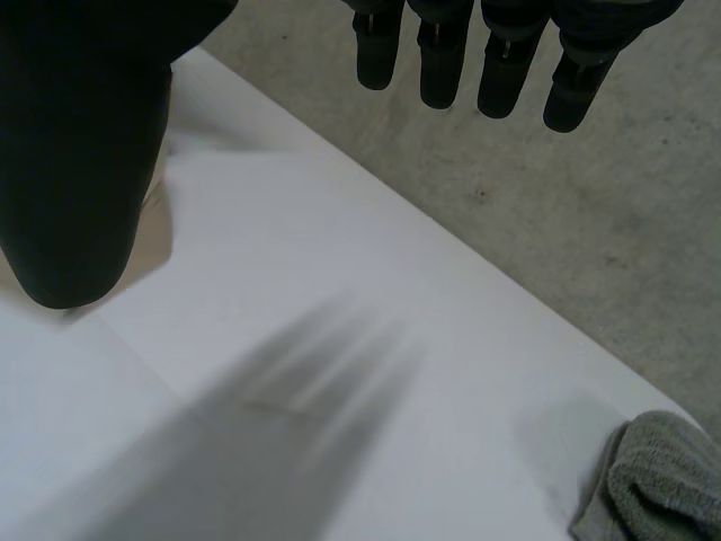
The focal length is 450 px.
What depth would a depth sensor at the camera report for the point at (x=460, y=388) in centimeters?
Around 36.4 cm.

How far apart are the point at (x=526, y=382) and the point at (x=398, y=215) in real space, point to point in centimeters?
Around 29.4 cm.

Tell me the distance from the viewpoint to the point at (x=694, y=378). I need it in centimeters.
Around 61.0 cm.

